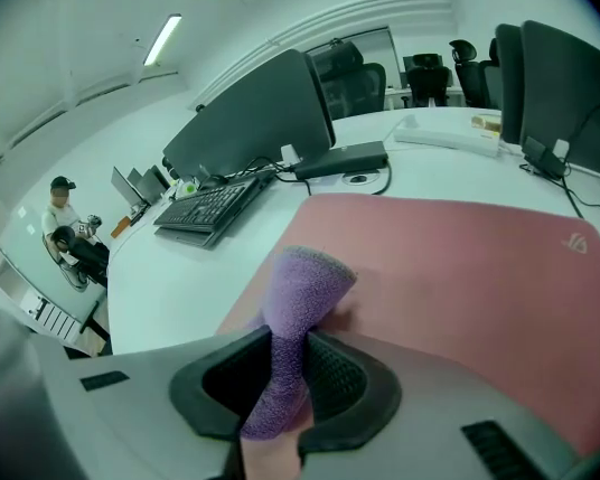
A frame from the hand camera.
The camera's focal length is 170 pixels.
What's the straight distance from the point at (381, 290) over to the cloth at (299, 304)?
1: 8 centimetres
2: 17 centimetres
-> 1
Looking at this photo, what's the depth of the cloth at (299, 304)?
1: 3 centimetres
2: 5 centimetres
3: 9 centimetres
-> 3
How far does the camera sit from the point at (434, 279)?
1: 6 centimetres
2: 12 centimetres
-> 2
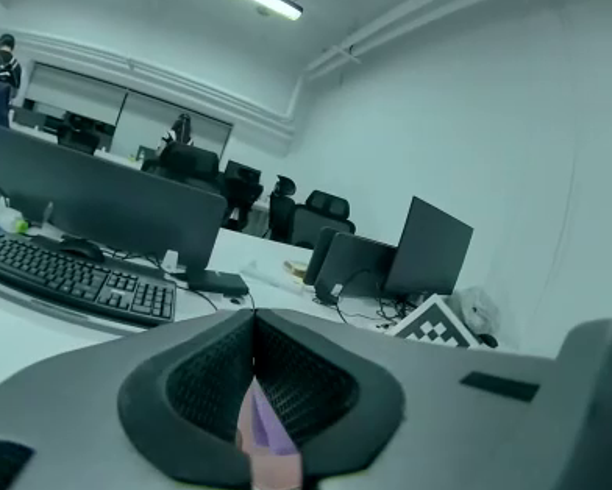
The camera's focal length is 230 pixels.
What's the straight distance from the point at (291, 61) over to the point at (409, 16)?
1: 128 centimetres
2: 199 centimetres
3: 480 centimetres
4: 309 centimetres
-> 2
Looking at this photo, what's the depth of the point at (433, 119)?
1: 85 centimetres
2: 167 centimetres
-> 2
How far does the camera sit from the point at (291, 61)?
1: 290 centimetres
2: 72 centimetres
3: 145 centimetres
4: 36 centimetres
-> 1
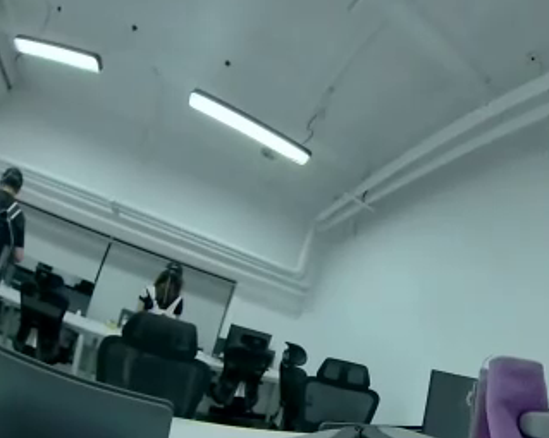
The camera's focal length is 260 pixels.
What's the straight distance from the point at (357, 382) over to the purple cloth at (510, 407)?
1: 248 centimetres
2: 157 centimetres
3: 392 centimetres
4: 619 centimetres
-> 2
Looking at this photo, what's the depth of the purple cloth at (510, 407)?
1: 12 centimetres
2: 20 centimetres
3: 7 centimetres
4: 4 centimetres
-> 1
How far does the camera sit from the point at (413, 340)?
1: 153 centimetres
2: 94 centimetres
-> 1
